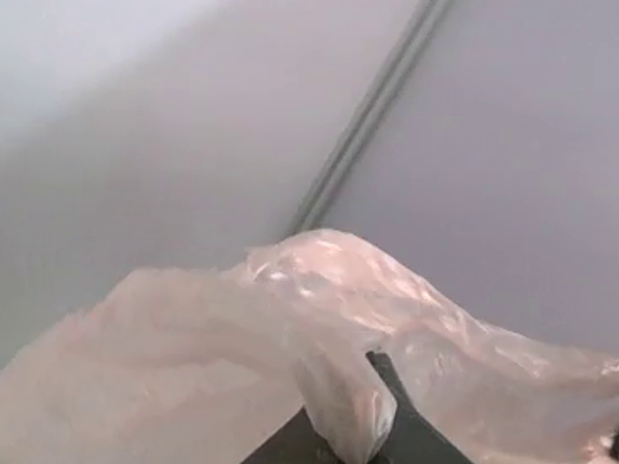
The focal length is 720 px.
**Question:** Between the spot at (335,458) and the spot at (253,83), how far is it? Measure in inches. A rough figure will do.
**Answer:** ~31 inches.

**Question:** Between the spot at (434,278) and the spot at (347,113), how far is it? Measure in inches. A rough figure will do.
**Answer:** ~10 inches.

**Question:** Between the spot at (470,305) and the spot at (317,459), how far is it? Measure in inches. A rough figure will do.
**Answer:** ~34 inches.

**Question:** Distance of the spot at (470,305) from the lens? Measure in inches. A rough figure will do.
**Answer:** ~37 inches.

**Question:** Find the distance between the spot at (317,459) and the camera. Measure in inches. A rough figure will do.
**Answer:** ~3 inches.

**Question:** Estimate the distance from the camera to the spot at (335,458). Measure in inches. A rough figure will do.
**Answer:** ~3 inches.

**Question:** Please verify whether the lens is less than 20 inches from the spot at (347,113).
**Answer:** No.

